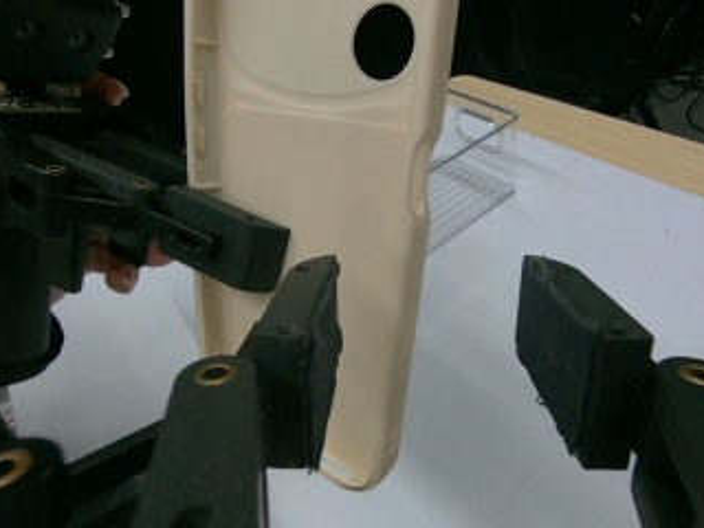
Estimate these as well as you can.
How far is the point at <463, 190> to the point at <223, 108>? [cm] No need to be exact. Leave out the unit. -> 30
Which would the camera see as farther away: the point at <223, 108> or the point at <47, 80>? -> point at <47, 80>
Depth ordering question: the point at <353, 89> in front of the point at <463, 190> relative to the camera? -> Yes.
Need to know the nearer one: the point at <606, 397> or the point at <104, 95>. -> point at <606, 397>
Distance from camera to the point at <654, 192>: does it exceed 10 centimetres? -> Yes.
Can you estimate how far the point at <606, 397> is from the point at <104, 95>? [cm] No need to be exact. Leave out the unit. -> 22
